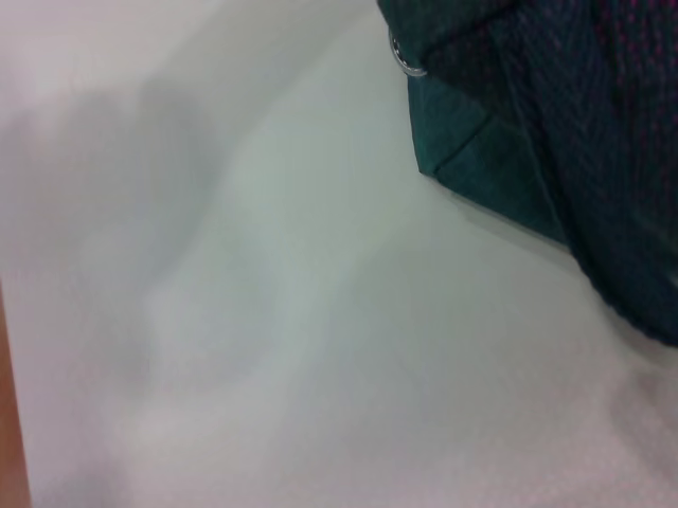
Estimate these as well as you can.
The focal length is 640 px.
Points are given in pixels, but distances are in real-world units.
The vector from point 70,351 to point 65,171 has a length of 8.8 cm.
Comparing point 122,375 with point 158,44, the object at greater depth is point 158,44.
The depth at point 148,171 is 30.6 cm.
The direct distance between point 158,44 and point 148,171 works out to 7.2 cm.
